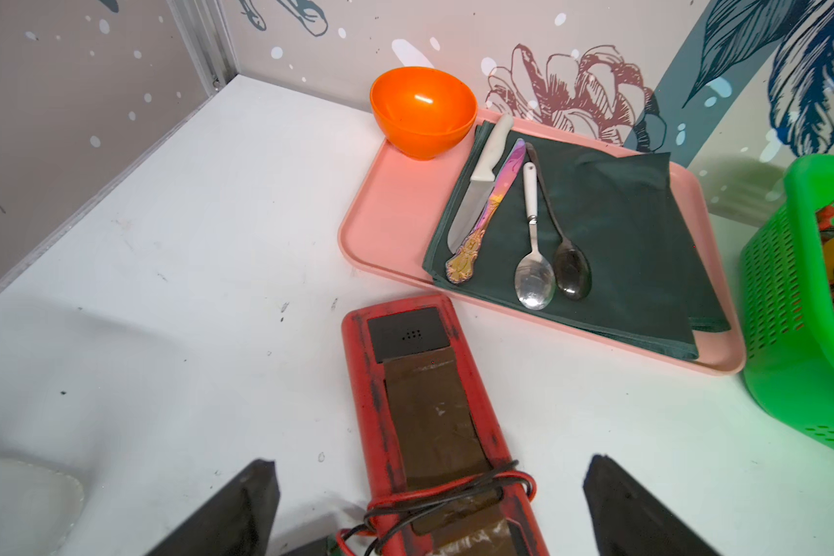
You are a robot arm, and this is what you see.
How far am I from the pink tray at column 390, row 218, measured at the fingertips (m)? The pink tray at column 390, row 218 is 0.263 metres away.
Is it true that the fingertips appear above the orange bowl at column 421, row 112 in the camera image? No.
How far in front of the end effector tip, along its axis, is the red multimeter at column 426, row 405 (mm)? About 91 millimetres along the axis.
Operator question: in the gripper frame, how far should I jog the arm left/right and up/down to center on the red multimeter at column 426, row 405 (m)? The gripper should go 0.004 metres to the left and 0.069 metres down.
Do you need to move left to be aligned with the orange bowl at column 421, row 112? yes
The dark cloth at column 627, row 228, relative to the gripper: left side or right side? Right, judging by the image.
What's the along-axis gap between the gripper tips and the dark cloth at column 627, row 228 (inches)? 10.8 inches.
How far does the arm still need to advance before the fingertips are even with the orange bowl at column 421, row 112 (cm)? Looks like 35.6 centimetres.
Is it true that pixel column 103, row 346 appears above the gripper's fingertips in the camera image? Yes.
